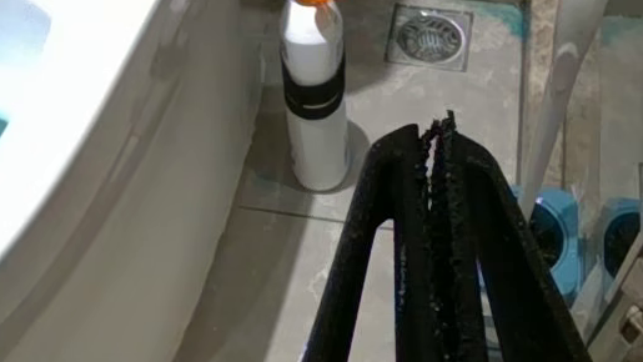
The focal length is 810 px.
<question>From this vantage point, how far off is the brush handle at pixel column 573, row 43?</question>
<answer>471 mm</answer>
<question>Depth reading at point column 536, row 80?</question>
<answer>906 mm</answer>
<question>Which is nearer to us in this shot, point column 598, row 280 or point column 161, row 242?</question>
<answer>point column 598, row 280</answer>
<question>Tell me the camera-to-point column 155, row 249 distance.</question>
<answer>685 mm</answer>
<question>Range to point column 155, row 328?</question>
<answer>729 mm</answer>
